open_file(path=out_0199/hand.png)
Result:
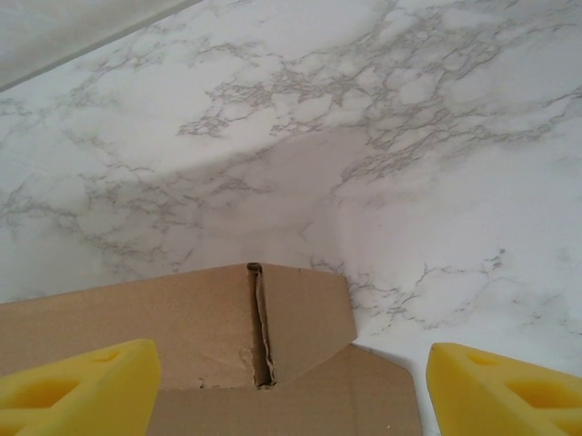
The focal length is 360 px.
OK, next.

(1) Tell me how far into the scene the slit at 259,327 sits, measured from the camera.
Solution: 14.3 centimetres
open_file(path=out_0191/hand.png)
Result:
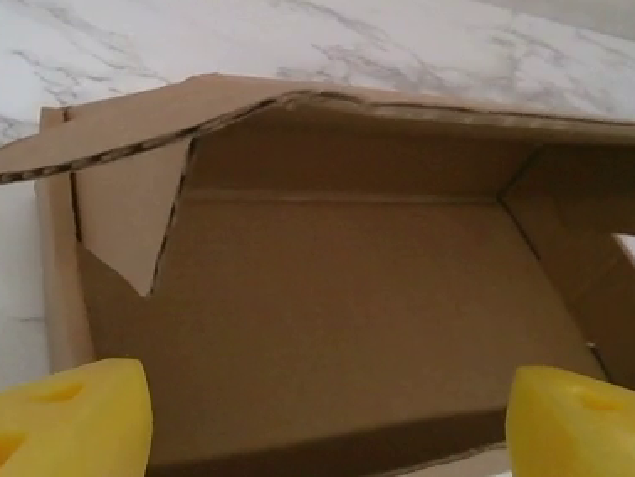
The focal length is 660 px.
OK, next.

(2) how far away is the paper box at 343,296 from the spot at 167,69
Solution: 17.2 centimetres
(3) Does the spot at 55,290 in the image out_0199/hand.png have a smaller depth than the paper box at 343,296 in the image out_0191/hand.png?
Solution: No
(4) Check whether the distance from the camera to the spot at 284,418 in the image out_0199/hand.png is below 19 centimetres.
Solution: No
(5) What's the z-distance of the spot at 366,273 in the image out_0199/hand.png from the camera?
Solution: 29.0 centimetres
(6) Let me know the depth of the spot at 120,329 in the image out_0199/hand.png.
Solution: 16.9 centimetres
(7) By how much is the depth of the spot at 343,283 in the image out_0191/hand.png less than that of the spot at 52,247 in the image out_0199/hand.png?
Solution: 12.3 centimetres
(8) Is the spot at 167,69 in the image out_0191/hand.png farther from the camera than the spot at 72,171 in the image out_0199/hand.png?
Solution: No
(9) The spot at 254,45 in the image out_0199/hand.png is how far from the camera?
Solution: 38.5 centimetres
